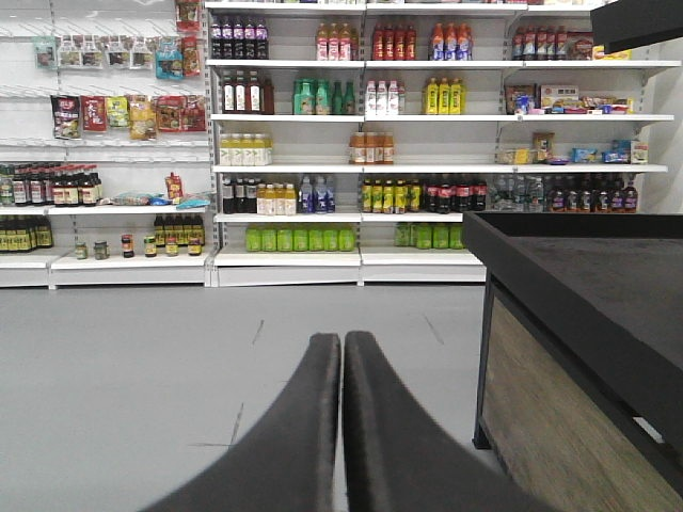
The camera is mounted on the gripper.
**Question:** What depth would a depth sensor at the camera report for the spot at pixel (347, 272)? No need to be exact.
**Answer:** About 3.1m.

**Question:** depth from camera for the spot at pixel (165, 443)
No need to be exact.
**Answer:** About 1.6m.

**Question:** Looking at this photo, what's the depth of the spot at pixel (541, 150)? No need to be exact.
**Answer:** About 3.2m.

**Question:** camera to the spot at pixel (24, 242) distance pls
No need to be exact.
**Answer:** About 3.2m.

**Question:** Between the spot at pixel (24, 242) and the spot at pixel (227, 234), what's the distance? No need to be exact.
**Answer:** About 1.2m.

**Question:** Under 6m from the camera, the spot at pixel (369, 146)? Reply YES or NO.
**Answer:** YES.

